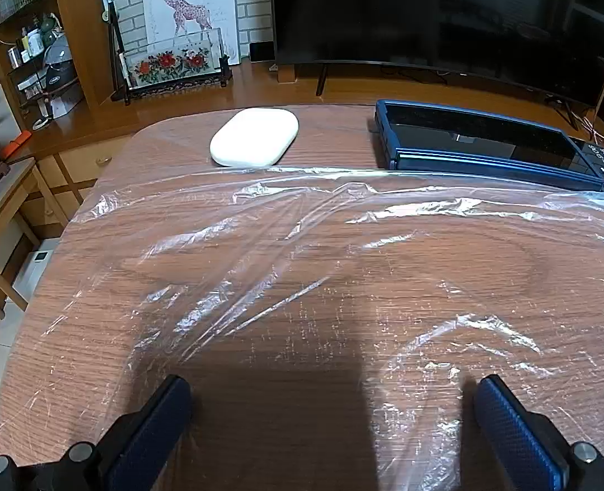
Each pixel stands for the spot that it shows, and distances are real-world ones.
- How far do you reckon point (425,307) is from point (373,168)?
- 9.1 centimetres
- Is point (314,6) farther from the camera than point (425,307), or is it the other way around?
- point (314,6)
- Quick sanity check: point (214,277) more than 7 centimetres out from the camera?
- yes
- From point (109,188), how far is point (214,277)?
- 11.7 centimetres
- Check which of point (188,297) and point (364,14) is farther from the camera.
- point (364,14)
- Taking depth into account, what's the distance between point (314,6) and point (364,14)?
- 14.9 centimetres
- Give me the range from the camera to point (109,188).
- 19.7 centimetres
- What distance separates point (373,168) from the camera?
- 18.5 centimetres
